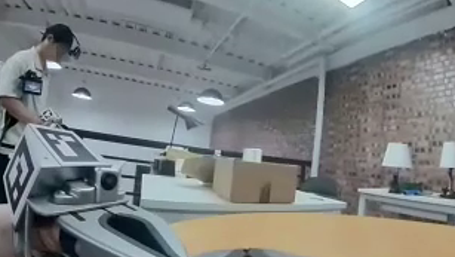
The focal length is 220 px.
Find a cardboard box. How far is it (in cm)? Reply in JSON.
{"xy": [237, 180], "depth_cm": 65.2}
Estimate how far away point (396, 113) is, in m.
2.048
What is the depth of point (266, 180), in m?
0.689
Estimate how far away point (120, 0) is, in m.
2.210
